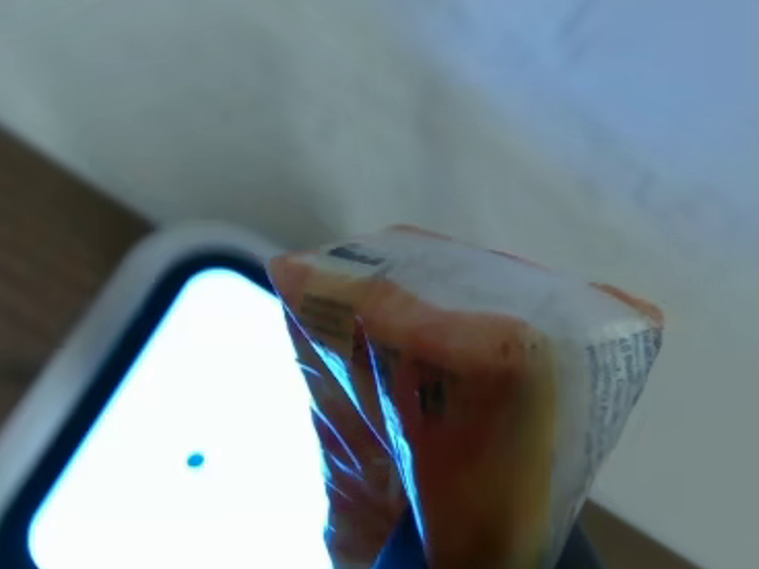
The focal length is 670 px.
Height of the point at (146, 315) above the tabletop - 83 millimetres.
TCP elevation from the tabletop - 154 millimetres.
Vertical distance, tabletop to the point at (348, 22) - 117 millimetres.
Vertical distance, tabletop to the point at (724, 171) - 163 millimetres.
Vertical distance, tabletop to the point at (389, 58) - 117 millimetres.
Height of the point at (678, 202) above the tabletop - 146 millimetres.
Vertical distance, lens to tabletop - 230 millimetres.
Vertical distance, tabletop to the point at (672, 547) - 0 millimetres.
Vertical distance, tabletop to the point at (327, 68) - 100 millimetres.
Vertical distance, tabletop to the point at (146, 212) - 0 millimetres.
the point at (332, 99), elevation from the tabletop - 92 millimetres.
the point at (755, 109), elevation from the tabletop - 181 millimetres.
